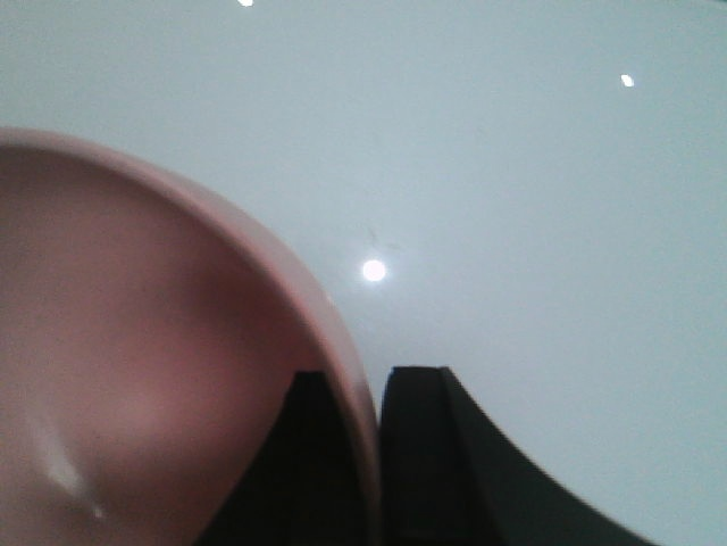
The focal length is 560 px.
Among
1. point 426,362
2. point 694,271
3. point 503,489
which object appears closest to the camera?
point 503,489

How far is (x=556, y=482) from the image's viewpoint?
0.247 feet

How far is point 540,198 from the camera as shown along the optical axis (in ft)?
1.376

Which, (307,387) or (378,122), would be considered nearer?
(307,387)

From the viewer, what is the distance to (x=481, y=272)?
1.274 ft

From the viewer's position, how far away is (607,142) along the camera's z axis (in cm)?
44.5

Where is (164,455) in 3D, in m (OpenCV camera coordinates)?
(-0.053, 0.053, 0.152)

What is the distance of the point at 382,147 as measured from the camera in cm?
45.1

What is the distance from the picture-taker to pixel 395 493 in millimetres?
77

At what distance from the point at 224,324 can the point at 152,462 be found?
1.73 inches

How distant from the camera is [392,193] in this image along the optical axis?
1.397ft

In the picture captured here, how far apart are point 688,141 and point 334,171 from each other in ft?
0.916

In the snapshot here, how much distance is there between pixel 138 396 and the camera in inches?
5.95

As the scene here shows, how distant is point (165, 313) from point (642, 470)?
0.957 feet

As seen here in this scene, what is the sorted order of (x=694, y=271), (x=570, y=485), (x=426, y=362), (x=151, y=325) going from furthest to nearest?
(x=694, y=271), (x=426, y=362), (x=570, y=485), (x=151, y=325)

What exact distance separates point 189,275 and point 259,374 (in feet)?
0.103

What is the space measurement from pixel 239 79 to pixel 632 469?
0.421 metres

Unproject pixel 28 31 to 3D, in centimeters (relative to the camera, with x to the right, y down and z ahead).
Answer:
(-31.8, -21.9, 54.1)

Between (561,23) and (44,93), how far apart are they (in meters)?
0.470

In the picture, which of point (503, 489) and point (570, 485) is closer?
point (503, 489)

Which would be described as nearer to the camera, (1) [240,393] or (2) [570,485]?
(1) [240,393]

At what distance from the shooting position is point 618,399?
340 millimetres

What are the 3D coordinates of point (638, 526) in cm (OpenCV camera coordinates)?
(15.0, 14.3, 30.4)
